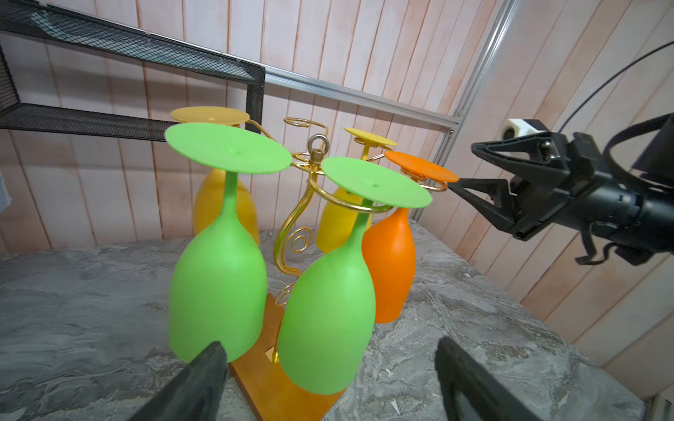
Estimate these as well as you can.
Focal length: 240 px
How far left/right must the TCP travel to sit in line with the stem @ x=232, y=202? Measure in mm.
Left 72 mm
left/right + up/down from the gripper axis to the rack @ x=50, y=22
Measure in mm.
Left 304 mm; up 148 mm
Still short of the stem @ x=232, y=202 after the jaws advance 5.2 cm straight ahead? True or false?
True
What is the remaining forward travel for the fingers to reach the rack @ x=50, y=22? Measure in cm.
About 25.6 cm
